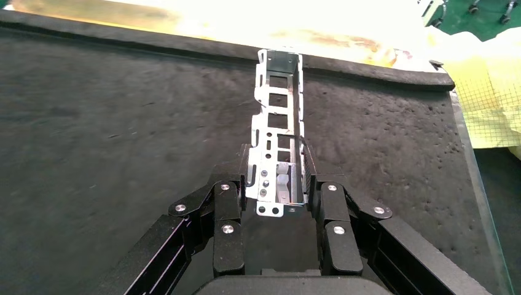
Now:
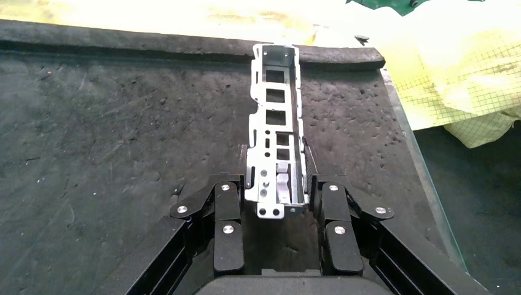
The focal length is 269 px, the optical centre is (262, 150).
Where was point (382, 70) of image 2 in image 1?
[451, 92]
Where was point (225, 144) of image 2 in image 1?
[320, 134]
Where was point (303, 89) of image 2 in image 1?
[381, 101]
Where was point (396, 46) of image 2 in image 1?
[469, 72]
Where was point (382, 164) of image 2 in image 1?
[440, 166]
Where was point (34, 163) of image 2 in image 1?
[202, 130]
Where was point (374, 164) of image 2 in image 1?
[433, 165]
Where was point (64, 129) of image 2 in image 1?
[218, 110]
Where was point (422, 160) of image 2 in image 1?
[476, 169]
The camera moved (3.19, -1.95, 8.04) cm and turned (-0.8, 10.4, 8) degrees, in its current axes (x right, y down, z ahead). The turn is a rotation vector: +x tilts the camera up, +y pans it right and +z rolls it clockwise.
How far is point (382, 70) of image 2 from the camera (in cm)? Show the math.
In image 1: (451, 92)
Lens distortion: small
Without the rotation = (451, 92) rotated by (0.8, -10.4, -8) degrees = (377, 74)
Parallax in x = 377 - 382 = -5 px, too small to triangulate
Depth by eye: about 25.9 cm
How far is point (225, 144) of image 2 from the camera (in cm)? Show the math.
In image 1: (320, 134)
Lens distortion: small
Without the rotation = (320, 134) rotated by (0.8, -10.4, -8) degrees = (268, 126)
Parallax in x = 268 - 225 = 43 px
Pixels from centre = 268 - 262 = 6 px
Depth = (focal length * move right - pixels from centre * move ahead) / parallax = (269 * 3.19 - 6 * 8.04) / 43 = (858.11 - 48.24) / 43 = 809.87 / 43 = 18.8 cm
